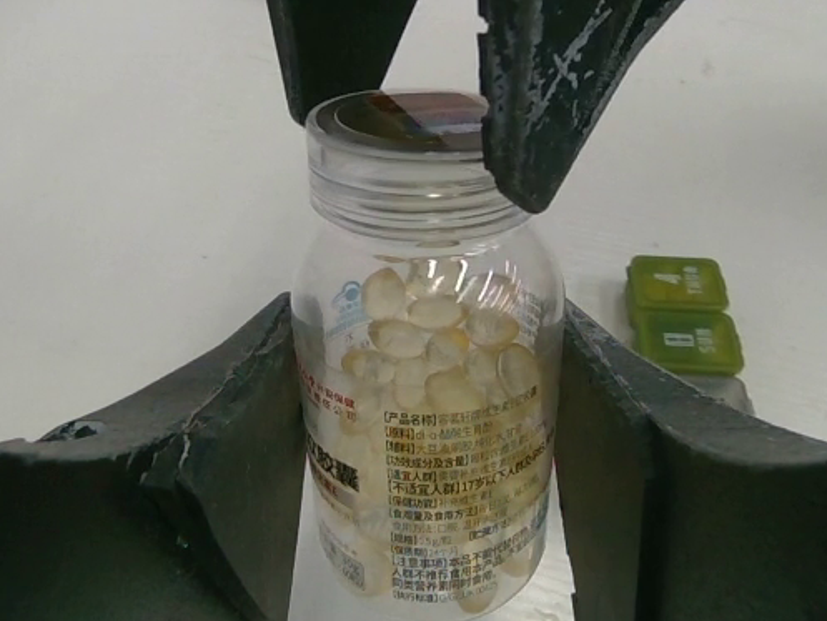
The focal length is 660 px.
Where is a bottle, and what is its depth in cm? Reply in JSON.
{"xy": [430, 302], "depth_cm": 10.2}
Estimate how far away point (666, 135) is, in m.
0.386
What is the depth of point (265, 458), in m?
0.102
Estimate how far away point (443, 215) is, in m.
0.096
